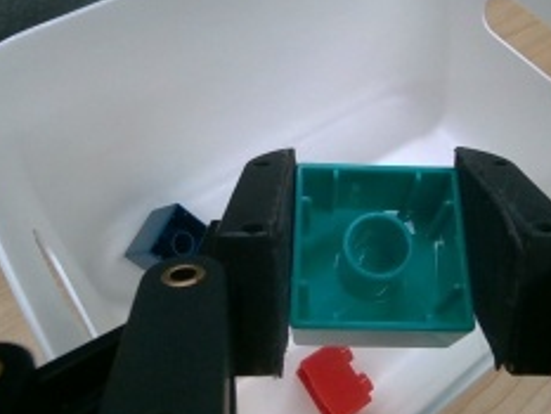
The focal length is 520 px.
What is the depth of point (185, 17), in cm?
22.3
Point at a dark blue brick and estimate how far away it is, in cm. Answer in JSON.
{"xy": [169, 235], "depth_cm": 27.0}
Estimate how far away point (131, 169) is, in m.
0.264
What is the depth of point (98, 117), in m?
0.227
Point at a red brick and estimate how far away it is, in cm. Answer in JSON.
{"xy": [336, 382], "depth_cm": 24.1}
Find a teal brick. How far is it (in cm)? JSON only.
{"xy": [379, 256], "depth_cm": 9.9}
